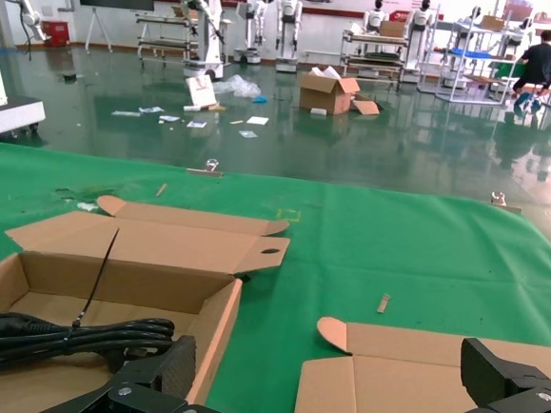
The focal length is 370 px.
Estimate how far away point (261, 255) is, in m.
0.451
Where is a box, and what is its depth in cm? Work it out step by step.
Position in the image: (324, 93)
Endpoints: (300, 92), (350, 97)
Apparent size = sqrt((350 - 300)**2 + (97 - 92)**2) = 50 px
True size ~ 55.1 cm
Distance from the camera = focal length * true size / apparent size = 370 * 55.1 / 50 = 407.7 cm
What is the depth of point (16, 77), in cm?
426.5
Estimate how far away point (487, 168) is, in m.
3.141
